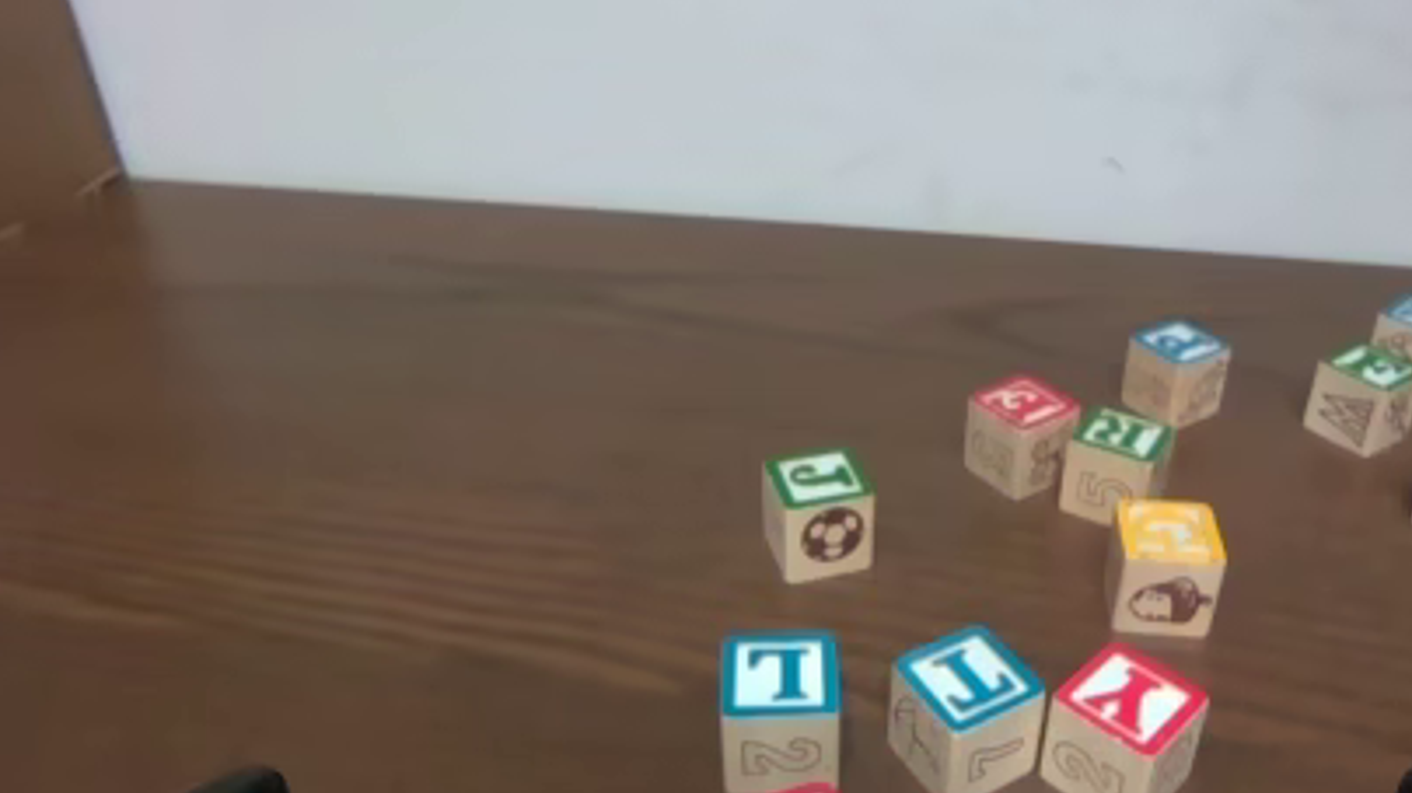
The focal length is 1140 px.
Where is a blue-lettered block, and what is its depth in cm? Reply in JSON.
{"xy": [777, 665], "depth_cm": 29.9}
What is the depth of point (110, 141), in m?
0.666
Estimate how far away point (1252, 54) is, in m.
0.548
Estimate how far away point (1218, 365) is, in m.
0.445
